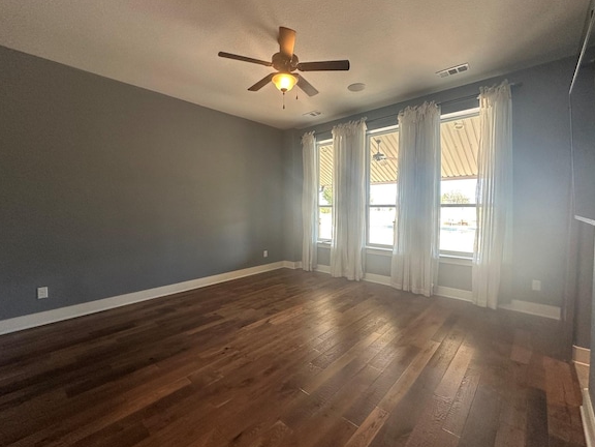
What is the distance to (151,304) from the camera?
331 centimetres

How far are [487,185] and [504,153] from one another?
408mm

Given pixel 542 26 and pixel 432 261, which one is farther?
pixel 432 261

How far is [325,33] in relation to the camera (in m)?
2.26

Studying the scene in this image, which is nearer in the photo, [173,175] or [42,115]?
[42,115]

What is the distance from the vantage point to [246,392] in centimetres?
168

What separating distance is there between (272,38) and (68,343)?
3518 mm

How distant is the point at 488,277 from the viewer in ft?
9.84

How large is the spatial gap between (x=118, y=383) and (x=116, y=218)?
7.18 ft

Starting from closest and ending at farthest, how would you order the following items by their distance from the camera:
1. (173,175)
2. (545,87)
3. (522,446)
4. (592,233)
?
(522,446) < (592,233) < (545,87) < (173,175)

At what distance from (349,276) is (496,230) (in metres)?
2.21

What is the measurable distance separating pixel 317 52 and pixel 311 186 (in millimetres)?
2581

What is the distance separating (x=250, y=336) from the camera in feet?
7.89

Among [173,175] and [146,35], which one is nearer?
[146,35]

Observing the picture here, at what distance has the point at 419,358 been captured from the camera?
2016 mm

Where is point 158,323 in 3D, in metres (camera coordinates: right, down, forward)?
(-1.53, 1.10, 2.75)

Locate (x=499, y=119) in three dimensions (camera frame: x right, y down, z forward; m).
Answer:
(2.46, -1.27, 2.87)

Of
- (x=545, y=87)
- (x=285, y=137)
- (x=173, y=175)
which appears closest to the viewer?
(x=545, y=87)

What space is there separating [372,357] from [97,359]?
2.31 meters

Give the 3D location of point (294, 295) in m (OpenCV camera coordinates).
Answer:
(-0.03, 1.04, 3.56)

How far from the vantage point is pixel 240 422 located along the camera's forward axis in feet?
4.73

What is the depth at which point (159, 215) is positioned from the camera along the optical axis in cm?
363

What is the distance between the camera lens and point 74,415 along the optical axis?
1.53 m
